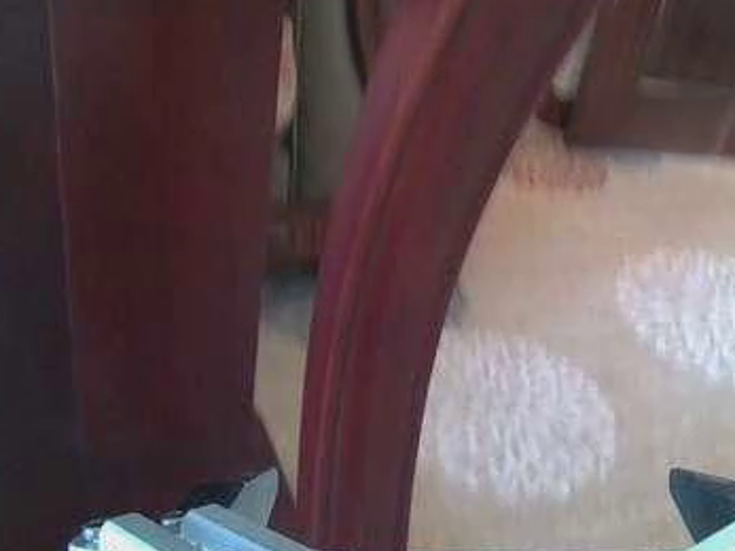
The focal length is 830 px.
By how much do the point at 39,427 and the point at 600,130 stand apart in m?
1.477

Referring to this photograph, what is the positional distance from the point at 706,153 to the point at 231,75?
1.606 m

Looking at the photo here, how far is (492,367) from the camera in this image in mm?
1175

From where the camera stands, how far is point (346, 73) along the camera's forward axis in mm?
1052

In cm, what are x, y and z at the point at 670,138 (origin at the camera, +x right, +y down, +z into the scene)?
(73.1, -33.0, 195.3)

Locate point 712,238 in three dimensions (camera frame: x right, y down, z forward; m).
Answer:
(0.698, -0.075, 1.625)

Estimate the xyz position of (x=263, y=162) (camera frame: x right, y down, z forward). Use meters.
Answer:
(-0.092, -0.102, 0.761)

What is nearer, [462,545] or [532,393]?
[462,545]

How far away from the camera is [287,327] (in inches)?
46.58

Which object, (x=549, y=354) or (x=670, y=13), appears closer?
(x=549, y=354)

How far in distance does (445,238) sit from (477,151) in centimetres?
5.5

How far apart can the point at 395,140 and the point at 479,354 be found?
2.898 feet

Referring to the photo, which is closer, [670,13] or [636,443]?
[636,443]

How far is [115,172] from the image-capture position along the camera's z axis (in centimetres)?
71.7

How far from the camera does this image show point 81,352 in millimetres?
795

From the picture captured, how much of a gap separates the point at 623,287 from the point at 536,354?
0.966ft

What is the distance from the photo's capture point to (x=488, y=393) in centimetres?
112.2

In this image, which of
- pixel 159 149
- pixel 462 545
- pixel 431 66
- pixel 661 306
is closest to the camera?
pixel 431 66

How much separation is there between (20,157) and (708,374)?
993mm

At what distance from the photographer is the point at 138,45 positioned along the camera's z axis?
0.669m

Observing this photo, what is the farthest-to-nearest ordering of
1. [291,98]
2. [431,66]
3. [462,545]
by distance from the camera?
[291,98] > [462,545] > [431,66]

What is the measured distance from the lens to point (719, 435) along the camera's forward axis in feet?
3.631

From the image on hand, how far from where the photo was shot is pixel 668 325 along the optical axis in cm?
132.9
